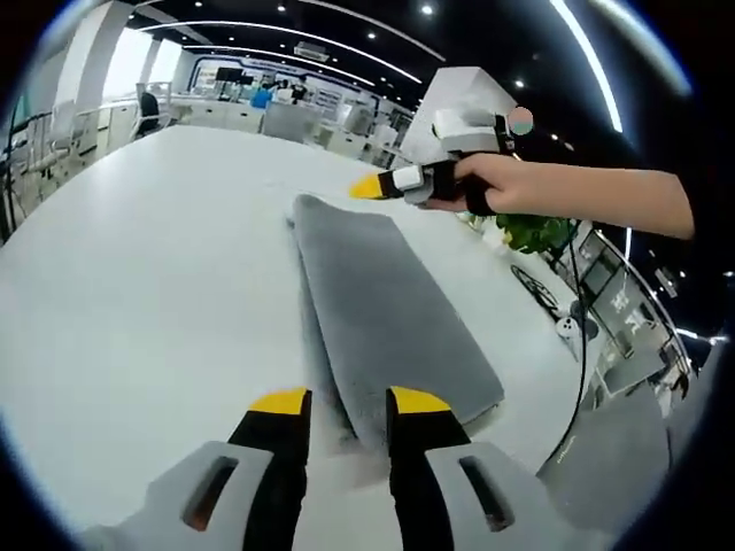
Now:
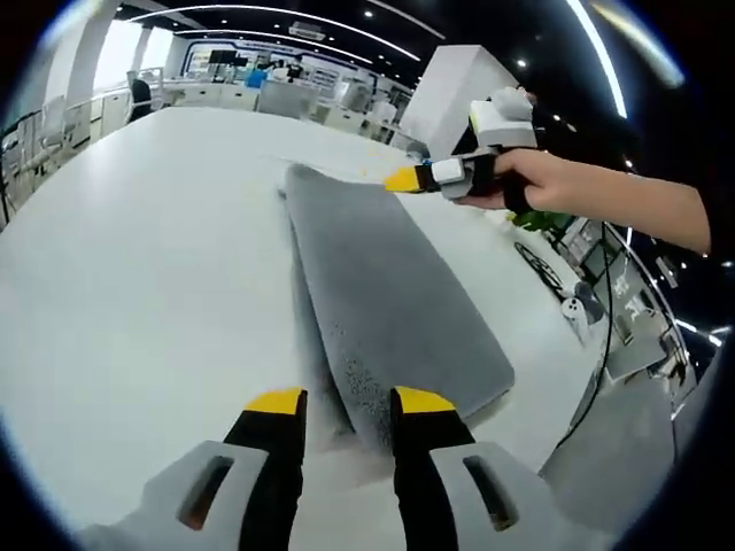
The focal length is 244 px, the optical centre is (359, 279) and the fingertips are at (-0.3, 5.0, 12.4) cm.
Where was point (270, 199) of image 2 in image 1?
[278, 226]
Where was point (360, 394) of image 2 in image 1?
[362, 405]
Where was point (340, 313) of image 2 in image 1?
[345, 335]
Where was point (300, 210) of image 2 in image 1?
[307, 239]
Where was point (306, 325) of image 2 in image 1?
[313, 344]
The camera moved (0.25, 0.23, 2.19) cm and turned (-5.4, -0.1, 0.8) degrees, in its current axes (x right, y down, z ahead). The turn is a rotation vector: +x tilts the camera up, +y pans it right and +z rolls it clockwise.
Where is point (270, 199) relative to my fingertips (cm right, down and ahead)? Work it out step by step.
Same point in image 1: (278, 226)
Lens distortion: small
Without the rotation = (278, 226) rotated by (5.4, 0.1, -0.8) degrees = (276, 203)
Parallax in x = 276 - 270 = 6 px, too small to triangulate
Depth by eye ≈ 27.8 cm
Right of the camera ≈ -11.1 cm
Down from the camera ≈ -10.0 cm
From the fingertips = (right, down, depth) - fingertips = (-11.1, -10.0, 27.8) - (-0.3, 5.0, 12.4) = (-10.8, -15.0, 15.4) cm
Is that point where the fingertips would close? no
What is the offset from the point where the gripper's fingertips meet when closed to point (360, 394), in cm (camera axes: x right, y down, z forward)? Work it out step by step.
Same point in image 1: (362, 405)
Lens distortion: too large to triangulate
Depth by eye ≈ 13.2 cm
Right of the camera ≈ 0.1 cm
Down from the camera ≈ 6.8 cm
From the fingertips = (right, down, depth) - fingertips = (0.1, 6.8, 13.2) - (-0.3, 5.0, 12.4) = (0.4, 1.8, 0.8) cm
Is that point where the fingertips would close? maybe
